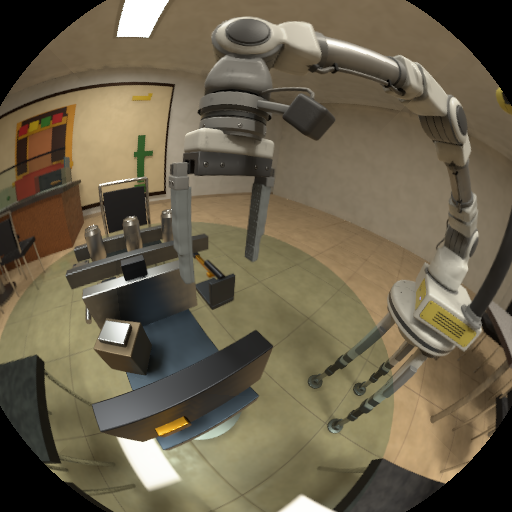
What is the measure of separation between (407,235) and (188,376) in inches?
198.88

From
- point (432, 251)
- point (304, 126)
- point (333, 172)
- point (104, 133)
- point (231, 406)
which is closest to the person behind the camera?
point (304, 126)

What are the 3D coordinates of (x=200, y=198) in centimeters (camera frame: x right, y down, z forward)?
(-151.6, -157.0, 455.4)

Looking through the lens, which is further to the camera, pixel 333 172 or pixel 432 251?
pixel 333 172

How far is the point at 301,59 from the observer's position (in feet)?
0.294

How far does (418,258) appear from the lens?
119.48 inches

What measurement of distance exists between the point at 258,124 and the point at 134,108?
4541 millimetres

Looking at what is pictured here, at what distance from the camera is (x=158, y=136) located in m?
2.995

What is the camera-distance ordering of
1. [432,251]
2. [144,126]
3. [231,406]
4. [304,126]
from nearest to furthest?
[304,126] → [231,406] → [144,126] → [432,251]

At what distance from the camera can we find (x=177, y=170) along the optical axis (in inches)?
4.72

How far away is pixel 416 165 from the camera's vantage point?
263.8 centimetres

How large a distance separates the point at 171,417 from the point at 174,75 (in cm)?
522.6

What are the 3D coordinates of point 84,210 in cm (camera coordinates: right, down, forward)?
(-380.7, -101.0, 257.2)

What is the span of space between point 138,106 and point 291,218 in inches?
171.90

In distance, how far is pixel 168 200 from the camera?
3995mm

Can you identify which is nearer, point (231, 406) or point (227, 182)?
point (231, 406)

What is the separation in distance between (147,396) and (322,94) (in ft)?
19.002

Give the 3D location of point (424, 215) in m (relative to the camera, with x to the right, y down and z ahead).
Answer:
(4.043, -0.972, 2.854)

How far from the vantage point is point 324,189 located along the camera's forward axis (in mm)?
4832

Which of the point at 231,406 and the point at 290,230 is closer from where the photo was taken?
the point at 231,406

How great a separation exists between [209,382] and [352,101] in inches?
228.94

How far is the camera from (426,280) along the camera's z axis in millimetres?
334

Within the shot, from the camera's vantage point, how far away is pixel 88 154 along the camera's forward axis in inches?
82.09
